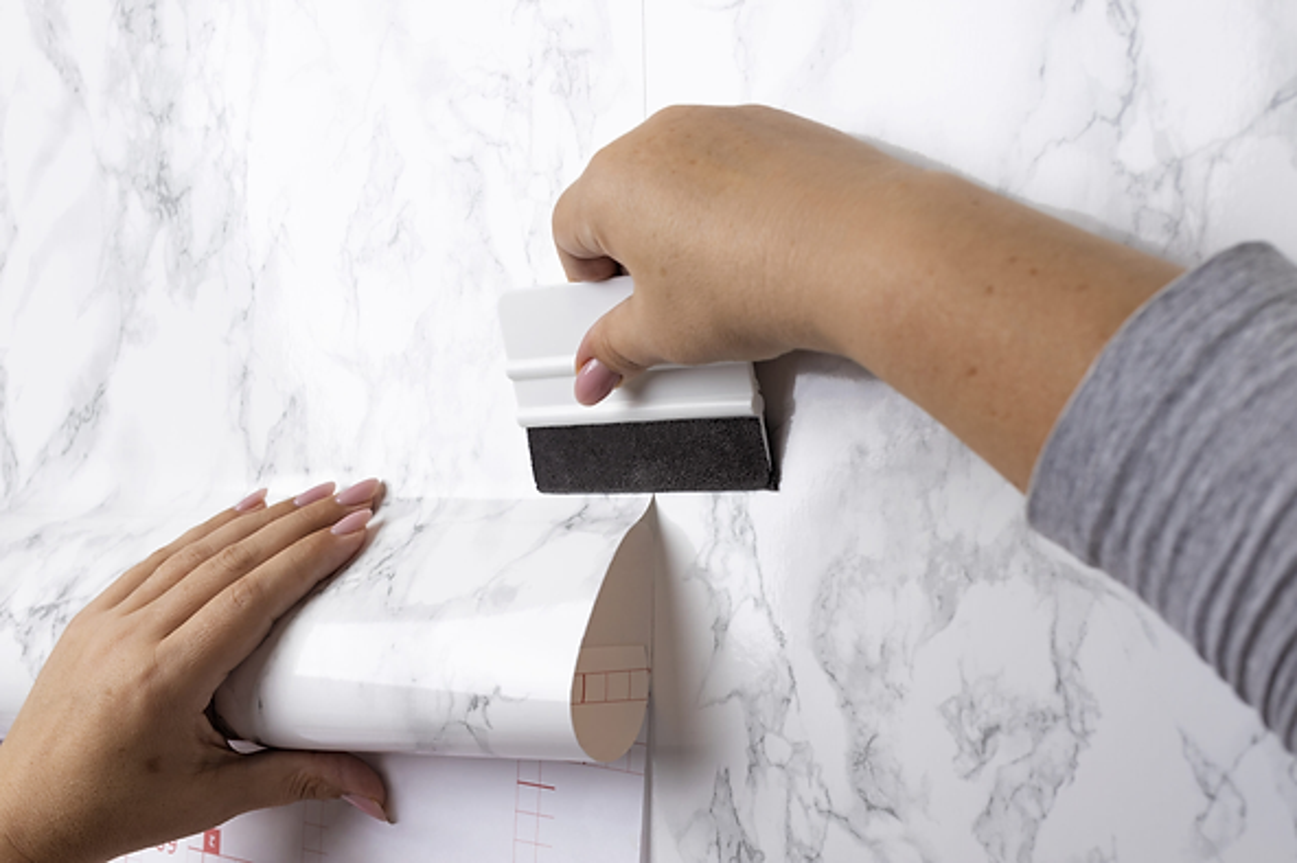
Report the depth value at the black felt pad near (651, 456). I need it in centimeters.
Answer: 52.6 cm
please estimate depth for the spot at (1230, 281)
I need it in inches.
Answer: 12.6 in
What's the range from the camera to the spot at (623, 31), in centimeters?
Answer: 54.2 cm
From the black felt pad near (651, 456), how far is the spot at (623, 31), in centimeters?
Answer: 18.6 cm
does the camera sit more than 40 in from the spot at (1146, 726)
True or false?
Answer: false
